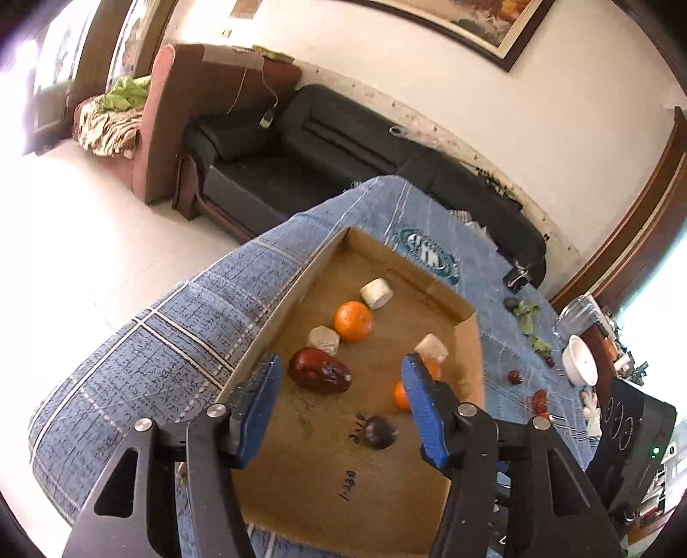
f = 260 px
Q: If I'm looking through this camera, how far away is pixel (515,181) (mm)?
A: 1252 millimeters or so.
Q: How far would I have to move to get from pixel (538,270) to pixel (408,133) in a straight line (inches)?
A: About 42.1 inches, straight-line.
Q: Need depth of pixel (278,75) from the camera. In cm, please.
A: 113.8 centimeters.
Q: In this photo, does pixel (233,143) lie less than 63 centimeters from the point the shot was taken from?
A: no
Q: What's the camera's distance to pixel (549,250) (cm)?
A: The depth is 133.9 centimeters.
